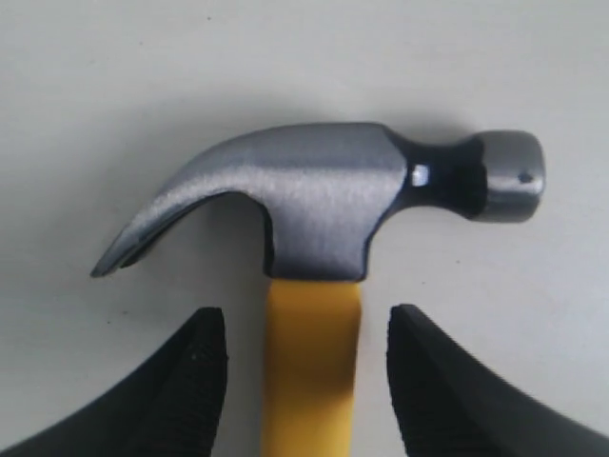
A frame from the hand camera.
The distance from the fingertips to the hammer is 4 cm.
